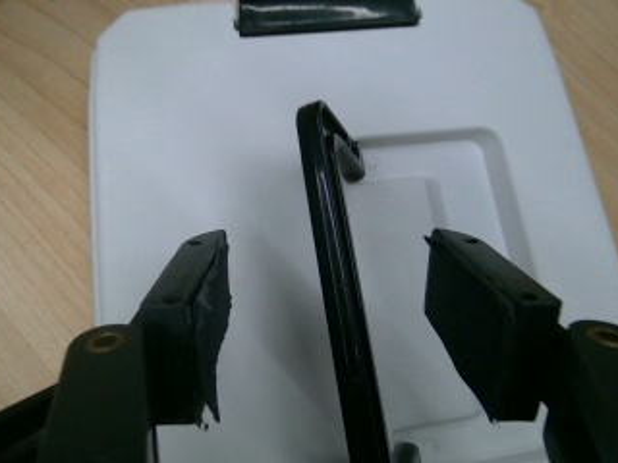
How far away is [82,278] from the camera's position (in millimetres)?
148

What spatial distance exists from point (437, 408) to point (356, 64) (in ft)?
0.454

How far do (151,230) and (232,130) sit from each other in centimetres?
5.0

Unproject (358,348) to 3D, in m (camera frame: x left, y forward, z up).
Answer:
(-0.010, 0.082, -0.023)

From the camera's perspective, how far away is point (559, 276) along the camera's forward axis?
0.166m

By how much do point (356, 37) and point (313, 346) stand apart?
0.129m

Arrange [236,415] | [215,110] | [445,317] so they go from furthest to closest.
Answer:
1. [215,110]
2. [236,415]
3. [445,317]

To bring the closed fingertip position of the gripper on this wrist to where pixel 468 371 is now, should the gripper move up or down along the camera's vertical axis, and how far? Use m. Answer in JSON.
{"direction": "down", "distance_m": 0.019}

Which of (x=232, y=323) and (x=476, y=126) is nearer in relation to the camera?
(x=232, y=323)

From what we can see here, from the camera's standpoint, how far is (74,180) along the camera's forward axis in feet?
0.507

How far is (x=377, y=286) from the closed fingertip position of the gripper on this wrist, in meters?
0.052

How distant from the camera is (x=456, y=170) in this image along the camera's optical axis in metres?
0.174

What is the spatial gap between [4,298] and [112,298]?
0.038m

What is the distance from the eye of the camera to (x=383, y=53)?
0.590ft

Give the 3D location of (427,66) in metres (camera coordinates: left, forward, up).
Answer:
(-0.050, 0.180, 0.070)

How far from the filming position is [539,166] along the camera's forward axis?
6.88 inches

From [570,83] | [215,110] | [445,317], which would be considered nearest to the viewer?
[445,317]

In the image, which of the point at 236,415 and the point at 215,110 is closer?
the point at 236,415

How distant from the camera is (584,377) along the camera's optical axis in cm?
6.1

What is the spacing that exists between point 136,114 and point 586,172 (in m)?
0.184

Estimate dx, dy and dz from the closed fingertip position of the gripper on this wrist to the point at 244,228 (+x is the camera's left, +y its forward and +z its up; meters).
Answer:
(0.029, 0.045, 0.010)

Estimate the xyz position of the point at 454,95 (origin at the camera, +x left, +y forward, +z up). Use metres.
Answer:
(-0.061, 0.178, 0.057)

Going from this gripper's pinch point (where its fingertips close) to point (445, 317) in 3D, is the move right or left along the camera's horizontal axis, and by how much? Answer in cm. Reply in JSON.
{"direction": "right", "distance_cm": 2.5}

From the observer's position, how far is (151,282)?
0.149 meters

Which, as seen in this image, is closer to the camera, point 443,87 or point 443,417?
point 443,417

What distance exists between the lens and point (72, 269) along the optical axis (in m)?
0.148

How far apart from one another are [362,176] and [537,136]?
7.8 centimetres
